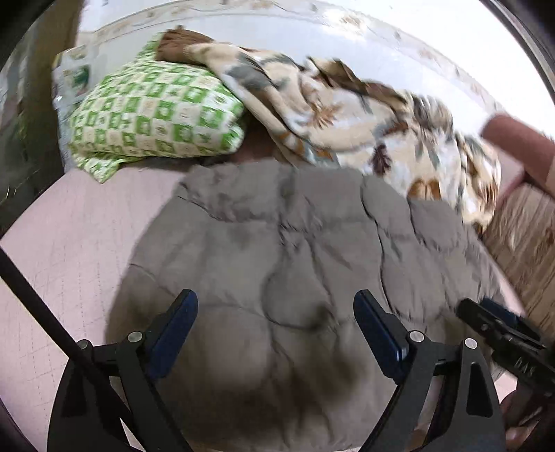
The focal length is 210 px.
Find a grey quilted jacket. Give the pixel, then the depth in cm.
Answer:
(278,251), 18.5 cm

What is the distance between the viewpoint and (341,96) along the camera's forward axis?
440 mm

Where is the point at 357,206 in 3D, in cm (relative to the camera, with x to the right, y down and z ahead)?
(8.3, -2.0, 21.0)

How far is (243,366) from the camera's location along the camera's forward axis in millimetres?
111

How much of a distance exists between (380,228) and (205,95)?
0.351m

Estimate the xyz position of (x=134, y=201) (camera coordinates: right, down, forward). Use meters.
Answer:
(-0.274, -0.048, 0.342)

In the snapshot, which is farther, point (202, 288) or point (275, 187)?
point (275, 187)

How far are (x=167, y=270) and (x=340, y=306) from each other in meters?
0.143

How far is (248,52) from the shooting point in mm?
449

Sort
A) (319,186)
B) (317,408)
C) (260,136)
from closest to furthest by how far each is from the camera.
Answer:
(317,408)
(319,186)
(260,136)

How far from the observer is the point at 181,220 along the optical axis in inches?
8.00

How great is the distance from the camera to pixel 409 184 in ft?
1.411

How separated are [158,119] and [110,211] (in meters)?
0.195

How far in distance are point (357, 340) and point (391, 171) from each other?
0.420 m

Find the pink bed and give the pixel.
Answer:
[69,264]

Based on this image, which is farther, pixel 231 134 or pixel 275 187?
pixel 231 134

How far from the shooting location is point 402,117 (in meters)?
0.441

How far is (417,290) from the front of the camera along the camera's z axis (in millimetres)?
171

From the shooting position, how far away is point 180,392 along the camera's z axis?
9.1 cm
